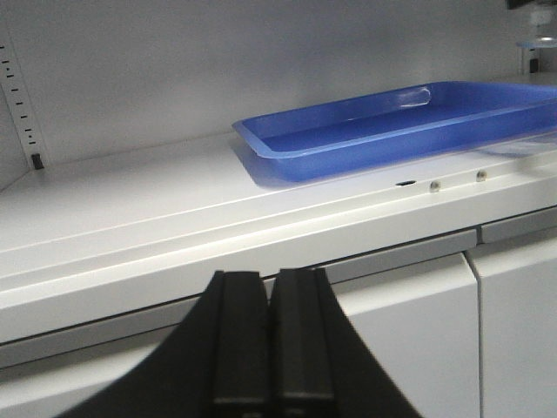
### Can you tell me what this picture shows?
A shallow blue tray sits on a white surface against a pale wall, with dark gripper fingers at the bottom of the view.

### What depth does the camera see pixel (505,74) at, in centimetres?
79.3 cm

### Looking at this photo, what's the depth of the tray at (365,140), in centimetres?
37.1 cm

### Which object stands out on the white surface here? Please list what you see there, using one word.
Tray

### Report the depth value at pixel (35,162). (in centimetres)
65.6 cm

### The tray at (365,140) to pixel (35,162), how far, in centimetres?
52.3 cm

